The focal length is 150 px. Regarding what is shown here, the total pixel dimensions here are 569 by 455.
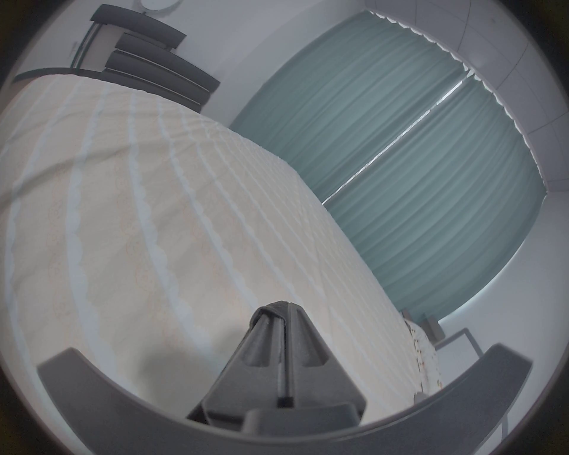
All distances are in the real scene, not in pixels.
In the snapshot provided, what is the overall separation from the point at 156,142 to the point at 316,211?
2.231 ft

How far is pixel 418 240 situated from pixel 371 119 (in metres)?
1.18

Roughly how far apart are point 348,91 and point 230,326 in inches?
75.23

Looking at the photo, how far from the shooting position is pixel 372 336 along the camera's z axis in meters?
0.34

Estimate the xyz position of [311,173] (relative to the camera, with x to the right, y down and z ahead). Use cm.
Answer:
(26.8, -52.2, 143.7)

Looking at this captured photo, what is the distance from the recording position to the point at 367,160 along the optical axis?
3.914ft

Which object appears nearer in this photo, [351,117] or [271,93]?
[351,117]

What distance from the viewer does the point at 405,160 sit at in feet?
3.44

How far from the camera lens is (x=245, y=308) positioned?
0.525 feet

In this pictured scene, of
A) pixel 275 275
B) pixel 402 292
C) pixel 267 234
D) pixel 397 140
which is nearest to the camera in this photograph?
pixel 275 275

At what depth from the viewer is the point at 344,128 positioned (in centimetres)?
124.4

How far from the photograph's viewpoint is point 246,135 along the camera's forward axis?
173.9cm

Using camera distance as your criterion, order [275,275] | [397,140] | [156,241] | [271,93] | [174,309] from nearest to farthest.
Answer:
[174,309]
[156,241]
[275,275]
[397,140]
[271,93]

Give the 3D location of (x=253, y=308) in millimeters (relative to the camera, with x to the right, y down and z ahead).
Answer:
(-36, 96, 167)

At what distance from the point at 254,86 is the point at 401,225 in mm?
2260

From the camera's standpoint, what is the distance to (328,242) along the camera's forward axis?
0.57 m

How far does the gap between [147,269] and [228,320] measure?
91 millimetres

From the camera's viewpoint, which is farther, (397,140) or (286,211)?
(397,140)

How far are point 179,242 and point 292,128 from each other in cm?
171.2

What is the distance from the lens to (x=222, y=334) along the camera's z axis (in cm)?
12.2

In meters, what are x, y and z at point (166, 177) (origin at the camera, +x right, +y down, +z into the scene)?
(-0.168, -0.071, 0.181)

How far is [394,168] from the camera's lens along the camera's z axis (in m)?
1.10

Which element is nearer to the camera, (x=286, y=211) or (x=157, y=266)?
(x=157, y=266)
